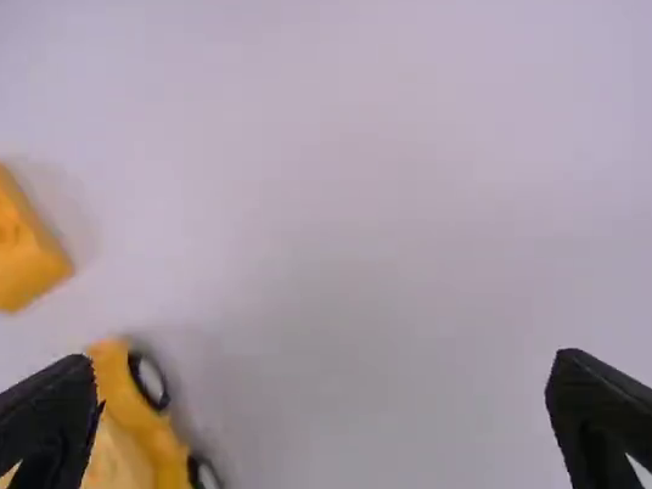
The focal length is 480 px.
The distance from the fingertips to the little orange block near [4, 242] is 16.2 cm.
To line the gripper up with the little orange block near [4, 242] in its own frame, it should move 12.9 cm to the left and 2.4 cm down.
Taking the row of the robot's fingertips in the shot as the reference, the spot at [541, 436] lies below it.
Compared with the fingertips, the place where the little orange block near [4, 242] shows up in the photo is higher.
